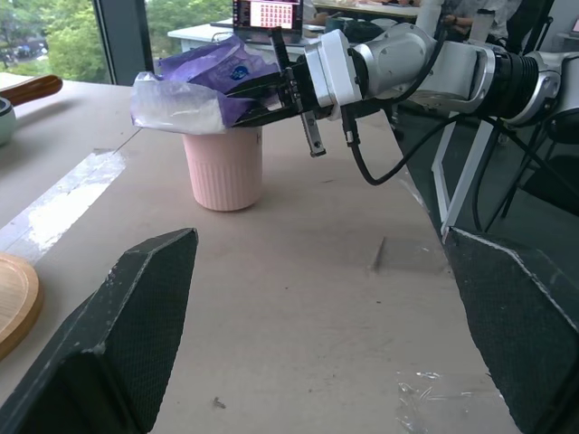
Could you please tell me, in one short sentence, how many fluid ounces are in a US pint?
There are 16 US fluid ounces in a US pint.
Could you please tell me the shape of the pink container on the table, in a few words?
Roughly cylindrical, with ribbed sides
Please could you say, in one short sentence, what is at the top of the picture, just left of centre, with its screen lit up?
It is an open laptop.
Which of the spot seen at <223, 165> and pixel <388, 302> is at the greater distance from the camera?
spot seen at <223, 165>
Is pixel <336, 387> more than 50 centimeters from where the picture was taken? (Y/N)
N
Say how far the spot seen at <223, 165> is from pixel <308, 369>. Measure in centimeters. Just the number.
19.6
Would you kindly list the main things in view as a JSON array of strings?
["robot arm with gripper", "pink ribbed container", "purple and white plastic packaging", "table", "laptop", "window", "trees", "round wooden item", "wooden handle", "clear tape", "black cables", "dark gripper fingers"]
